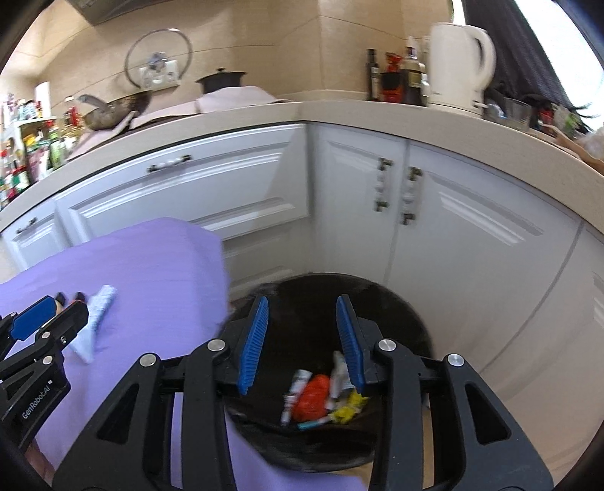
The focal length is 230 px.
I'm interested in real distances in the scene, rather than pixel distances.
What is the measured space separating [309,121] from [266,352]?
618mm

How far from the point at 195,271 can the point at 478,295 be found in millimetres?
447

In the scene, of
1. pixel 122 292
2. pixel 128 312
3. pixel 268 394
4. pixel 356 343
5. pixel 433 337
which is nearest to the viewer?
pixel 356 343

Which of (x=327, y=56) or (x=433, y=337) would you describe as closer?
(x=433, y=337)

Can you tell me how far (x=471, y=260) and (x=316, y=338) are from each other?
0.994ft

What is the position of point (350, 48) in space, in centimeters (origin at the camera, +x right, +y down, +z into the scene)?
(17.5, -72.1, 62.2)

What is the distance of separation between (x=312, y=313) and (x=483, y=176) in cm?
34.7

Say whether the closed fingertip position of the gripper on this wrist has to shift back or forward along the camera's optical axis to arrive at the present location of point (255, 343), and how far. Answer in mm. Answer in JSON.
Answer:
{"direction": "back", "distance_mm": 42}

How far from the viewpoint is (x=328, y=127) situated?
570mm

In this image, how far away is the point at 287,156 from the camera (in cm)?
64.4

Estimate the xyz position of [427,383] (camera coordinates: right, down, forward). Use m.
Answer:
(0.043, 0.048, 0.061)

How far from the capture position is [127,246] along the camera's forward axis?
302mm

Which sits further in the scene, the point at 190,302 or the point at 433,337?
the point at 433,337

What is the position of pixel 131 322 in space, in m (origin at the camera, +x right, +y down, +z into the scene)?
(-0.177, 0.081, 0.182)

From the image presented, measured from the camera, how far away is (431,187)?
362 mm

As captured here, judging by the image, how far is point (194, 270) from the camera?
26.2 centimetres

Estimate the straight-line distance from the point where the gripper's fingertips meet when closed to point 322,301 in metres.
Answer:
0.241

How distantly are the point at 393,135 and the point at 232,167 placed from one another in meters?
0.414

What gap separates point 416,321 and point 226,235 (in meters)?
0.578

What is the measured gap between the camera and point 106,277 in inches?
9.45

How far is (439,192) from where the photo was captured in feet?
1.147

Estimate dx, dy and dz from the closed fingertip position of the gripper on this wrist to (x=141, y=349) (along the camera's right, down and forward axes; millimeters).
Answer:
(-147, 59, 28)

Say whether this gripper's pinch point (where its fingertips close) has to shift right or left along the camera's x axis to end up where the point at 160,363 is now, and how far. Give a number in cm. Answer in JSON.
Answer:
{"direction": "left", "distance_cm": 5.1}

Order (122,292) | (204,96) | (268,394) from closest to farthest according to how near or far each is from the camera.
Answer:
(122,292) < (268,394) < (204,96)

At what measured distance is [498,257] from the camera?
0.269 metres

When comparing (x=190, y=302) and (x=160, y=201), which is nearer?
(x=190, y=302)

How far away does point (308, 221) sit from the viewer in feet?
2.748
